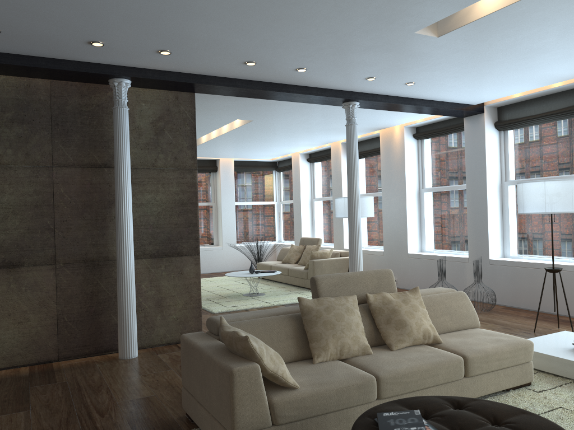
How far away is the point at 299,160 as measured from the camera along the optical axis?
494 inches

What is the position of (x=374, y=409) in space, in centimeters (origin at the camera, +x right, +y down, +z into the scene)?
(48, 105, 270)

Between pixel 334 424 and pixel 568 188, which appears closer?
pixel 334 424

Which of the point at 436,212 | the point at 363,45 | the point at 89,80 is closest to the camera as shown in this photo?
the point at 363,45

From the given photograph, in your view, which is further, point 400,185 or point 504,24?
point 400,185

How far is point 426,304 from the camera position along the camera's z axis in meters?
4.23

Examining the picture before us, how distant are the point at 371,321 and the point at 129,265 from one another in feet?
8.63

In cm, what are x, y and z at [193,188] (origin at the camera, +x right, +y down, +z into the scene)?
(-110, -30, 580)

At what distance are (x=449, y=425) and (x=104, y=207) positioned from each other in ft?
13.6

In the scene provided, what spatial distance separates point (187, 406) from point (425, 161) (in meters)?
6.95

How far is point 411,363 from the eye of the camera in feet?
11.2

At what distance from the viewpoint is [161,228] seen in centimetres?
562

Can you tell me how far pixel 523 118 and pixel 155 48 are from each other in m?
5.28

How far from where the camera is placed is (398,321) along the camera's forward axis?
150 inches

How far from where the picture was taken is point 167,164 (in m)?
5.67

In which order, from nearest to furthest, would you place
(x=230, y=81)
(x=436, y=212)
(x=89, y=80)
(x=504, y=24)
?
(x=504, y=24) < (x=89, y=80) < (x=230, y=81) < (x=436, y=212)

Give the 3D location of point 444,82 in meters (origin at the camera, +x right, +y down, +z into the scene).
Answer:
(1.92, -1.62, 6.08)

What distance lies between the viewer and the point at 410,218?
9136mm

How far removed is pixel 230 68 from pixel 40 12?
1975 mm

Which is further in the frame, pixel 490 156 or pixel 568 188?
pixel 490 156

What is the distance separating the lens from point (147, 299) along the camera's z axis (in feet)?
18.2

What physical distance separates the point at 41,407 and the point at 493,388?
3438 millimetres

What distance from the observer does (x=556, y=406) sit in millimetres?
3494
